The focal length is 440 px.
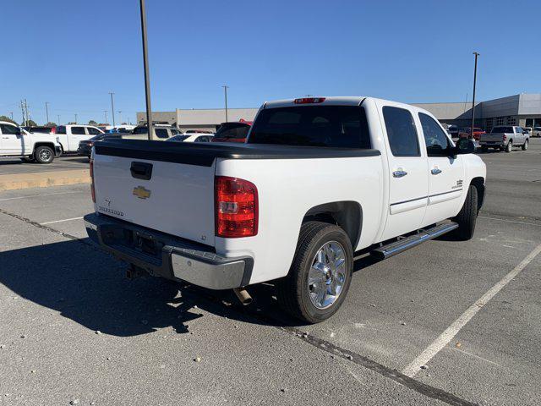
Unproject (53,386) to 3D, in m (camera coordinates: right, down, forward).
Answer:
(-1.42, 1.20, 2.88)

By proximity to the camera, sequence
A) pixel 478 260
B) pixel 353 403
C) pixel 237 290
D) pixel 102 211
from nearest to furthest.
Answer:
pixel 353 403 < pixel 237 290 < pixel 102 211 < pixel 478 260

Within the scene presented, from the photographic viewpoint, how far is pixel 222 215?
3.01 metres

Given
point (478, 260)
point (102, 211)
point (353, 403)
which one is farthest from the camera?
point (478, 260)

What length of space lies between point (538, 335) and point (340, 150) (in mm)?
2244

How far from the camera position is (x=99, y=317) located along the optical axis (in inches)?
154

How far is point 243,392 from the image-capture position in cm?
283

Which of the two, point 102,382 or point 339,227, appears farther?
point 339,227

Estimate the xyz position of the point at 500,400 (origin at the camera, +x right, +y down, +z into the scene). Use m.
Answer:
(1.45, 1.24, 2.77)

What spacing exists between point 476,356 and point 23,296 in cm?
417

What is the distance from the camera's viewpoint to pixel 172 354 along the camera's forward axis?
10.8 ft

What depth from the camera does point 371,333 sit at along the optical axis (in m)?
3.66

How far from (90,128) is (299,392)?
27973mm

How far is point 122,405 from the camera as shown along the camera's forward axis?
2.70 metres

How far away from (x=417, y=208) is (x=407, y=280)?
82 centimetres

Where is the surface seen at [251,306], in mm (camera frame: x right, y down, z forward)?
(-181, 988, 4188)

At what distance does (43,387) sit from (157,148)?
1.83 meters

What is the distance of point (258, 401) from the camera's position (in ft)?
9.02

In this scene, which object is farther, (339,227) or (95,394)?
(339,227)

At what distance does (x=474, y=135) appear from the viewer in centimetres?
4628

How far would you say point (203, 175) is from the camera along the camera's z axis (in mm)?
3070

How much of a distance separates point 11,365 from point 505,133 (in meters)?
35.9

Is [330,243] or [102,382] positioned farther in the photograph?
[330,243]
